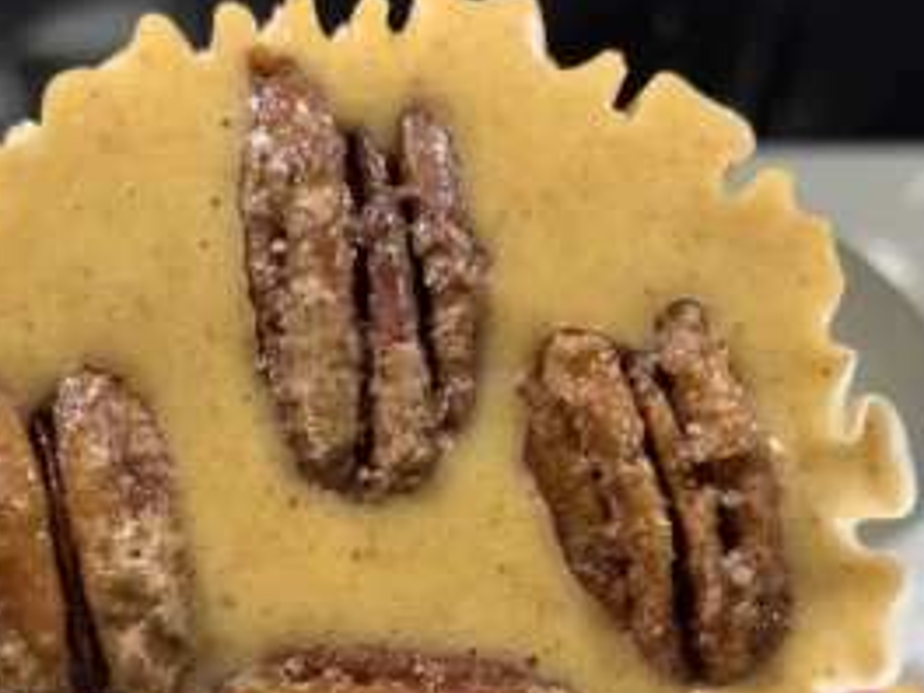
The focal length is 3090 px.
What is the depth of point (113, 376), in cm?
22.3
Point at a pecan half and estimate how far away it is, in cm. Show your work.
Pixel: (358, 288)
Opposite edges: (292, 64), (400, 495)
Apparent span = sqrt((400 - 292)^2 + (495 - 64)^2) = 444 px
Real span: about 3.2 cm
Depth = focal length * real span / apparent span = 3090 * 3.2 / 444 = 22.3 cm
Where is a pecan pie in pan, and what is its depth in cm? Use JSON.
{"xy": [369, 519], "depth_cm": 22.4}
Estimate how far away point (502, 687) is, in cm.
22.1
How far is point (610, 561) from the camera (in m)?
0.222
